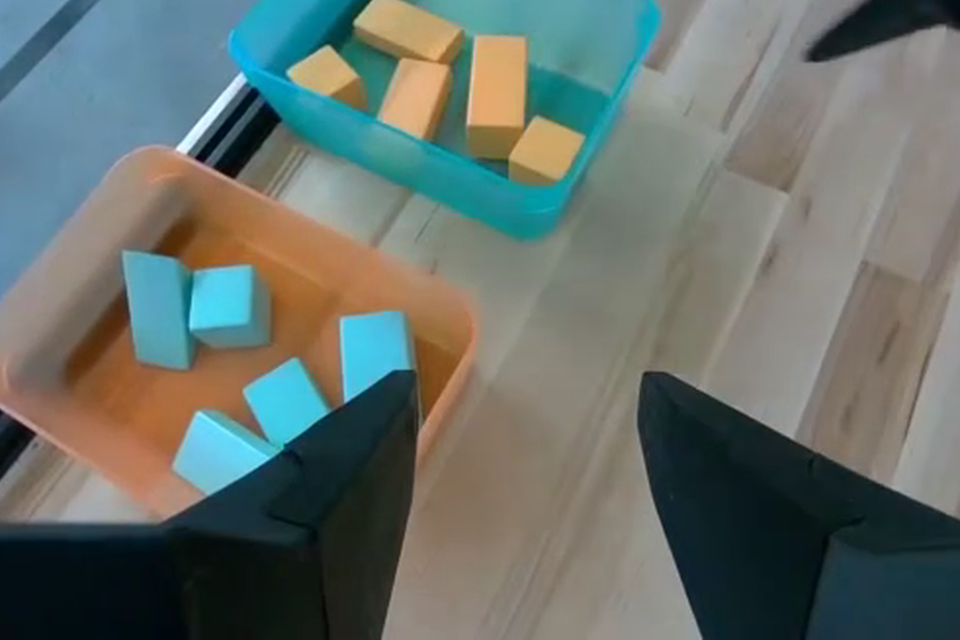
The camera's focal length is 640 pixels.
<question>sideways and vertical correction to aim the gripper at the tan block at column 501, row 51?</question>
<answer>0.1 centimetres left; 6.1 centimetres up</answer>
<question>What lateral correction lines the TCP up with the teal block at column 157, row 276?</question>
<answer>16.1 centimetres left</answer>
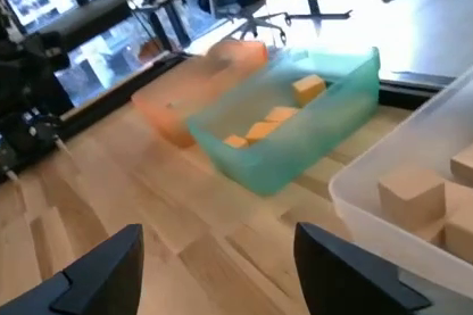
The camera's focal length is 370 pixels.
<question>What lateral correction lines the TCP up with the orange block at column 308, row 86?</question>
<answer>13.2 centimetres right</answer>
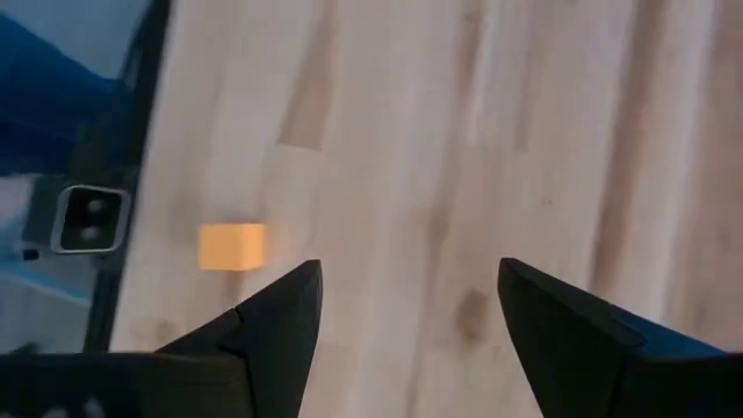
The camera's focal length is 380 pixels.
<question>What lateral correction lines the TCP up with the orange block at column 230, row 242?</question>
<answer>10.3 centimetres left</answer>
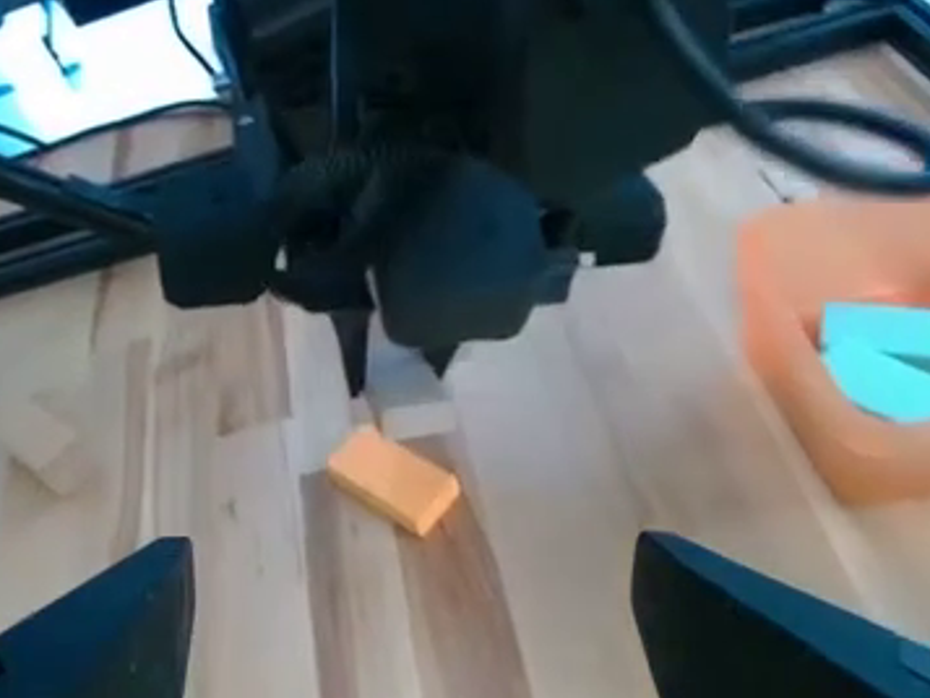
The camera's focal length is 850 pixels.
<question>What lateral correction lines the TCP up with the small teal-green wooden block at column 926, row 334?</question>
<answer>24.8 centimetres right</answer>
